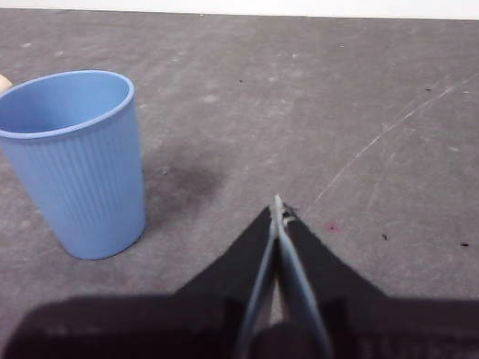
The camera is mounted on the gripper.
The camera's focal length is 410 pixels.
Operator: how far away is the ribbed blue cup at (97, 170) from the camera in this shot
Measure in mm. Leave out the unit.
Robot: 239
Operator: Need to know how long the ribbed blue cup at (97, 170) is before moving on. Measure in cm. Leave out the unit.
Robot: 12.3
